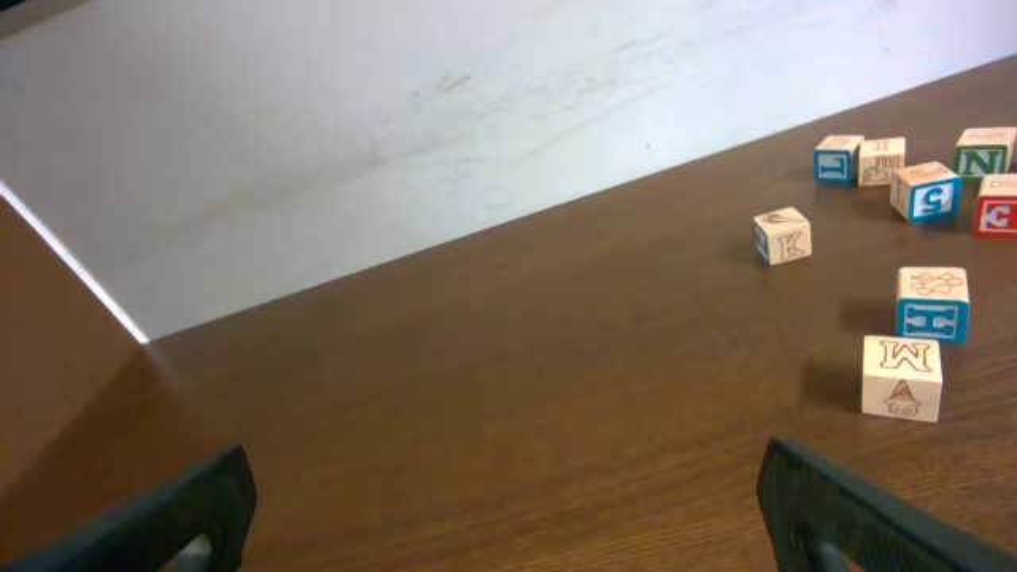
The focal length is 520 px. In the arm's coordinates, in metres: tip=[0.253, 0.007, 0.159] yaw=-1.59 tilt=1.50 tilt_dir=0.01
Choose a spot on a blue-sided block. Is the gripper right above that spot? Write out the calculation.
Blue-sided block: pixel (930, 318)
Where the gripper would land: below the image
Error right in the image ~ 0.195 m
Error up in the image ~ 0.171 m
Image right, in the arm's axes = (cos(yaw), sin(yaw)) = (cos(-1.59), sin(-1.59)) = (-0.019, -1.000)
Image up, in the arm's axes = (-sin(yaw), cos(yaw)) = (1.000, -0.019)
Move = error right * image right + error up * image up = 0.195 * (-0.019, -1.000) + 0.171 * (1.000, -0.019) = (0.167, -0.198) m
New position = tip + move = (0.253, 0.007) + (0.167, -0.198) = (0.420, -0.191) m
Length of the move = sqrt(0.167**2 + (-0.198)**2) = 0.259 m
Lined up (within 0.02 m)? 0.259 >= 0.02, so no
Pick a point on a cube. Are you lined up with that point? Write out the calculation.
Cube: pixel (901, 366)
Where the gripper would land: below the image
Error right in the image ~ 0.156 m
Error up in the image ~ 0.131 m
Image right, in the arm's axes = (cos(yaw), sin(yaw)) = (cos(-1.59), sin(-1.59)) = (-0.019, -1.000)
Image up, in the arm's axes = (-sin(yaw), cos(yaw)) = (1.000, -0.019)
Move = error right * image right + error up * image up = 0.156 * (-0.019, -1.000) + 0.131 * (1.000, -0.019) = (0.128, -0.158) m
New position = tip + move = (0.253, 0.007) + (0.128, -0.158) = (0.381, -0.151) m
Length of the move = sqrt(0.128**2 + (-0.158)**2) = 0.203 m
Lined up (within 0.02 m)? 0.203 >= 0.02, so no
